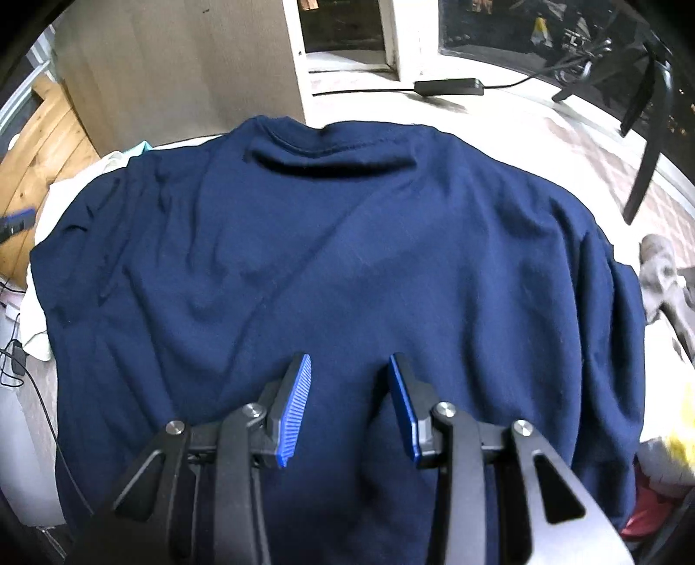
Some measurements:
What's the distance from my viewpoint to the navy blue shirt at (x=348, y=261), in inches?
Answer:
approx. 5.6 inches
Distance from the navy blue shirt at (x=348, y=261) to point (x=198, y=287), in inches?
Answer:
approx. 3.9 inches
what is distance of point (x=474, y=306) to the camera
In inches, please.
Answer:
approx. 4.8 inches
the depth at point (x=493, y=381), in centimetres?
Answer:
approx. 10.4 centimetres
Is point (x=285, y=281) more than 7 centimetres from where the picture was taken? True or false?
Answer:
true
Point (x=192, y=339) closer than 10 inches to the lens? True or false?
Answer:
true
